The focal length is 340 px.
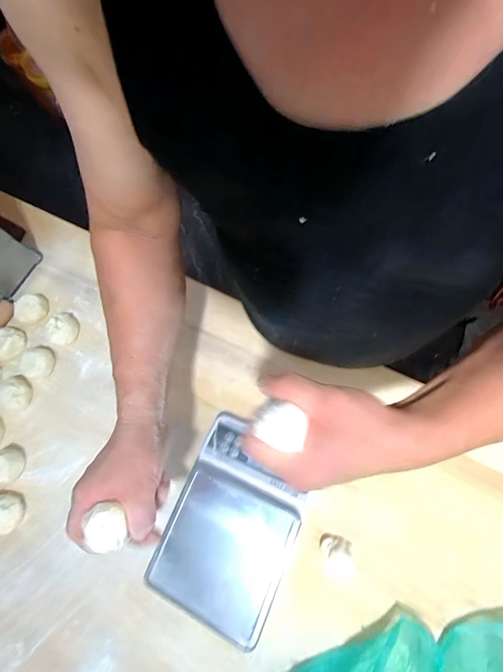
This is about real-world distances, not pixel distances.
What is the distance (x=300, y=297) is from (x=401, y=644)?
393 mm

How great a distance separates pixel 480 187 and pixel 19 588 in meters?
0.657

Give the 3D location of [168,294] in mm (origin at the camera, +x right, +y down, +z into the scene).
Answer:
(-88, -44, 362)

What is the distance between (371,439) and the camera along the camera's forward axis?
0.220 m

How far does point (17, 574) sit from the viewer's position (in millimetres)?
460

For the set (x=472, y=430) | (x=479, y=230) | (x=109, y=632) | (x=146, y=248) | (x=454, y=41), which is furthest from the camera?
(x=109, y=632)

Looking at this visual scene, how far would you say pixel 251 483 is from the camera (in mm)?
430

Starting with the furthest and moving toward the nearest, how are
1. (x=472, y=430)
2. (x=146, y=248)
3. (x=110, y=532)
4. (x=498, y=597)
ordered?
1. (x=498, y=597)
2. (x=146, y=248)
3. (x=110, y=532)
4. (x=472, y=430)

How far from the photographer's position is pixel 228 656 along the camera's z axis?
408 mm

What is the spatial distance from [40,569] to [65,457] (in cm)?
14.1

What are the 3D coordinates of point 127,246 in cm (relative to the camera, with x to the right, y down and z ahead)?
(-12.2, -8.8, 33.6)

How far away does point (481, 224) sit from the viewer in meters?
0.176

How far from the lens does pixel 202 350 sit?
1.710 ft

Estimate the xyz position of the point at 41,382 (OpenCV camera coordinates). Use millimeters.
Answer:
(-341, 76, 550)

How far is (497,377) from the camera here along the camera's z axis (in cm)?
24.2

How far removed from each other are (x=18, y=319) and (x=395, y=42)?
0.657 m

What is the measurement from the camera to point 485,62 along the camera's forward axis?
0.424 ft

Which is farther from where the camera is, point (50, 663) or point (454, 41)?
point (50, 663)

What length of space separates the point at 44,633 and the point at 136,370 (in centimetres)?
38.9

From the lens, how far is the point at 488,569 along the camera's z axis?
1.280ft

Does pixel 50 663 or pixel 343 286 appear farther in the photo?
pixel 50 663

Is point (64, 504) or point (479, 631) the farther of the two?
point (64, 504)
